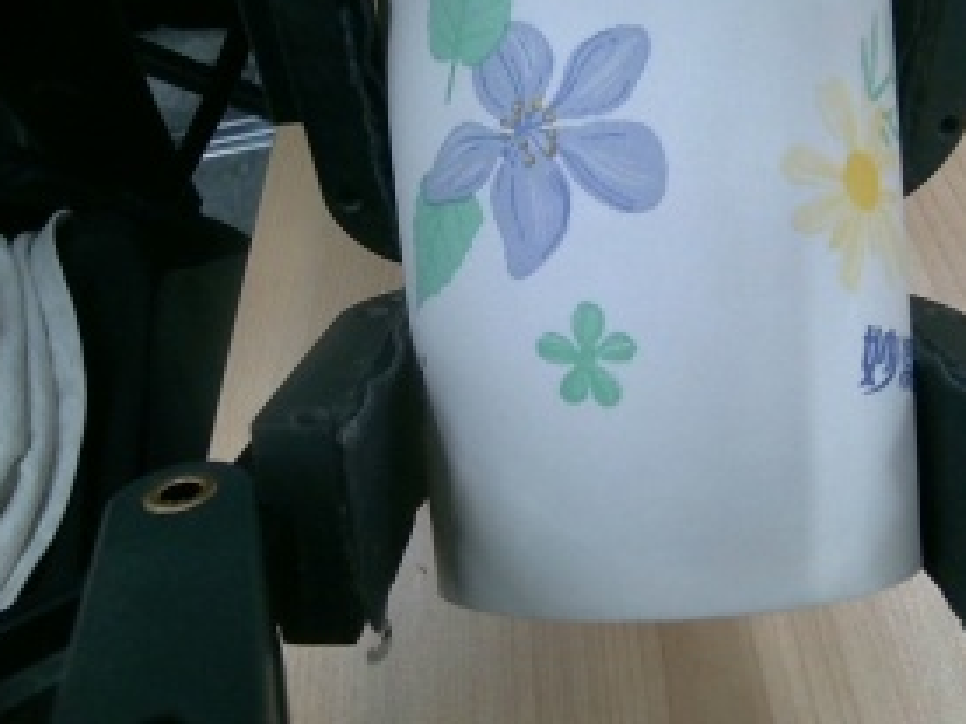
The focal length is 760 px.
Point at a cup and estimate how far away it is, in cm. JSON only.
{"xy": [649, 236], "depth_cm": 6.5}
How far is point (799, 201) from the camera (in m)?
0.067
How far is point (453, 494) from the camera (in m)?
0.076
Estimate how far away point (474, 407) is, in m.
0.072
